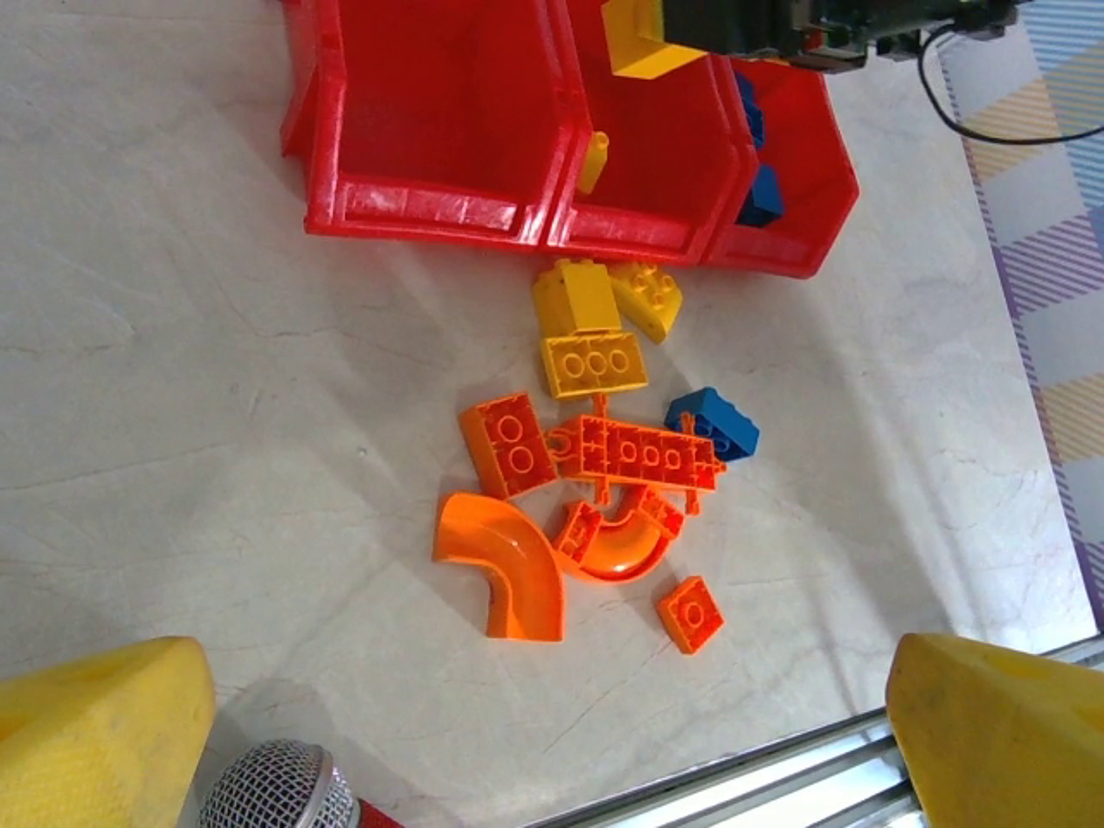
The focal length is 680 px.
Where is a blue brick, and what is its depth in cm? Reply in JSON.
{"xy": [733, 435], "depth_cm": 40.2}
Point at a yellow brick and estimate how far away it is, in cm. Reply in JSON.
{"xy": [573, 294], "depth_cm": 36.3}
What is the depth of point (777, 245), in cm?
45.9
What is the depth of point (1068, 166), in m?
0.75
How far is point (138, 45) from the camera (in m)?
0.30
